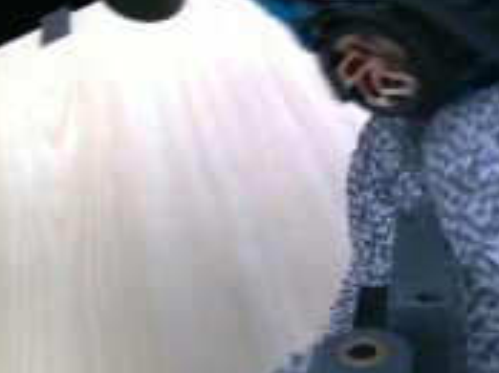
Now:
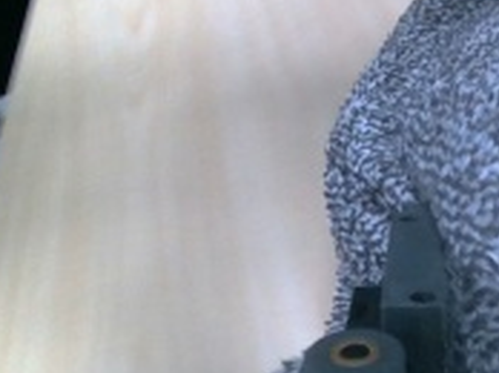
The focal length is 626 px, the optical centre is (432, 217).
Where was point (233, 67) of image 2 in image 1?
[156, 180]
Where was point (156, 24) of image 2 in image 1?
[77, 136]
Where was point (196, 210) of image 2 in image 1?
[124, 345]
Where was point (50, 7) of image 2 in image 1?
out of view
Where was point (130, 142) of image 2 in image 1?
[55, 271]
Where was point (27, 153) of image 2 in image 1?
out of view
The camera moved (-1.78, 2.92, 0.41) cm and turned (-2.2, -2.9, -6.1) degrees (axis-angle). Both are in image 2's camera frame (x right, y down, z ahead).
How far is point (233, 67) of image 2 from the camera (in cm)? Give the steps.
Same point in image 1: (156, 180)
Lens distortion: small
Without the rotation = (156, 180) rotated by (2.2, 2.9, 6.1) degrees = (199, 130)
Parallax in y = 130 - 67 = 63 px
Pixels from centre = 130 - 217 = -87 px
Depth = (focal length × move down - pixels from centre × move ahead) / parallax = (626 × 2.92 - (-87) × 0.41) / 63 = (1827.92 - (-35.67)) / 63 = 1863.59 / 63 = 29.6 cm
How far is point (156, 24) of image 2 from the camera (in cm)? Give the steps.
Same point in image 1: (77, 136)
Lens distortion: small
Without the rotation = (77, 136) rotated by (2.2, 2.9, 6.1) degrees = (127, 79)
Parallax in y = 79 - 24 = 55 px
Pixels from centre = 79 - 217 = -138 px
Depth = (focal length × move down - pixels from centre × move ahead) / parallax = (626 × 2.92 - (-138) × 0.41) / 55 = (1827.92 - (-56.58)) / 55 = 1884.5 / 55 = 34.3 cm
